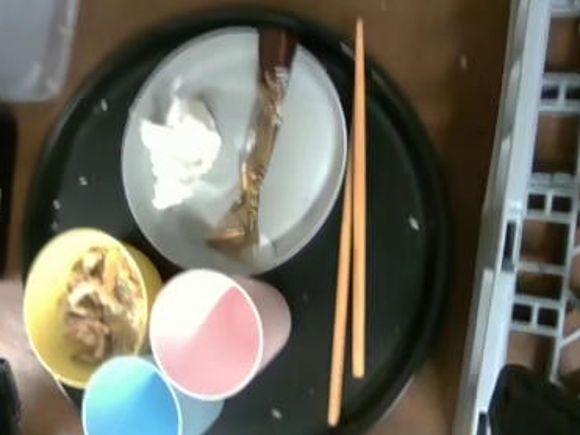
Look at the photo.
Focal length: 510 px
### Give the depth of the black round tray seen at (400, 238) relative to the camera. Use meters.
0.355 m

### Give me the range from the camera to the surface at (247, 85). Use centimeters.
39.8 cm

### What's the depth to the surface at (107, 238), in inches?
15.4 in

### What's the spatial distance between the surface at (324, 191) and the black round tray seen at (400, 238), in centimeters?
6.2 cm

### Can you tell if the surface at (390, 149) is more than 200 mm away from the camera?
yes

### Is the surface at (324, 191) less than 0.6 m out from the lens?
yes

